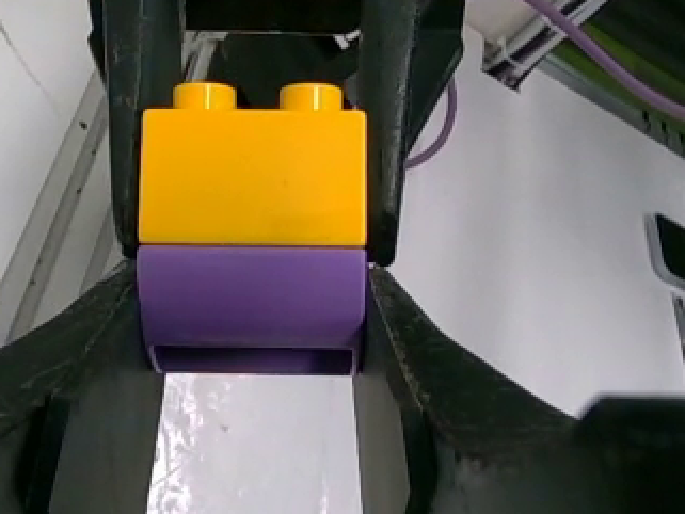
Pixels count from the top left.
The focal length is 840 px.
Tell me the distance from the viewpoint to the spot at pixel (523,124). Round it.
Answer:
82 centimetres.
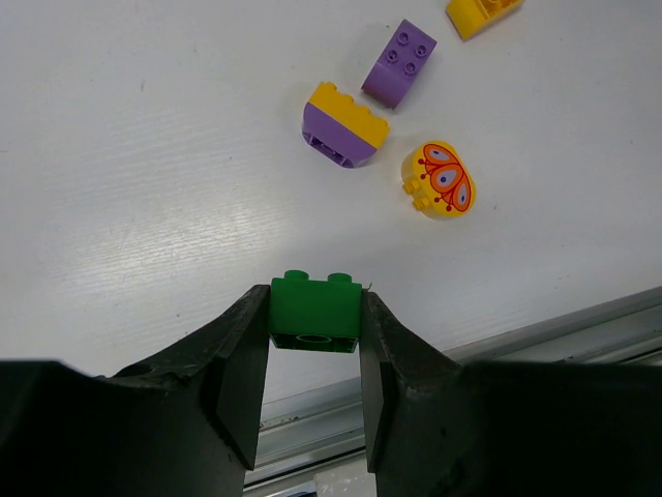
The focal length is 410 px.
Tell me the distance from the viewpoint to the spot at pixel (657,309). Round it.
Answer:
38 centimetres.
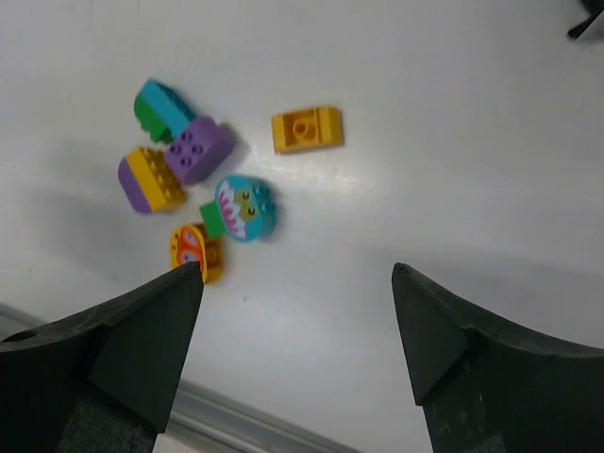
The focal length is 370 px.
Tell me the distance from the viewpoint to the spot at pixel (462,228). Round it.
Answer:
31 centimetres.
